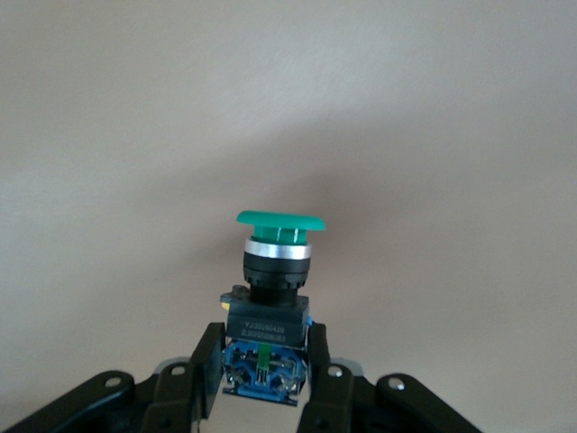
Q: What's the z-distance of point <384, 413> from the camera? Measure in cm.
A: Somewhere near 10.3 cm.
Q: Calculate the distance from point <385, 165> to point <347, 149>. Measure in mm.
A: They're about 39 mm apart.
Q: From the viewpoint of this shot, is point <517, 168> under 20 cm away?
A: no
